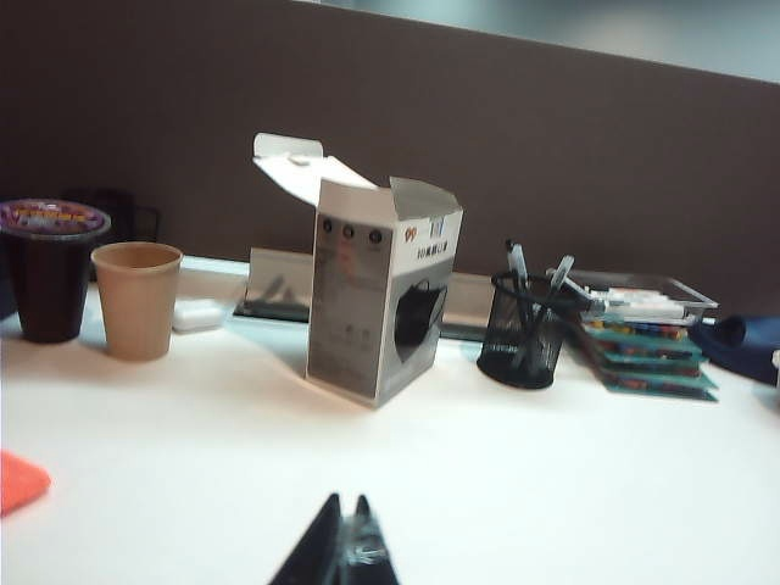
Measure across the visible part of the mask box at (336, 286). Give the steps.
True size ≈ 21.5 cm
Opposite edges: (317, 385), (359, 176)
Apparent size = √((359 - 317)² + (385 - 176)²) = 213 px
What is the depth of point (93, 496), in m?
0.352
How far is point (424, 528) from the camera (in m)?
0.366
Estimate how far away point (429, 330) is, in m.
0.547
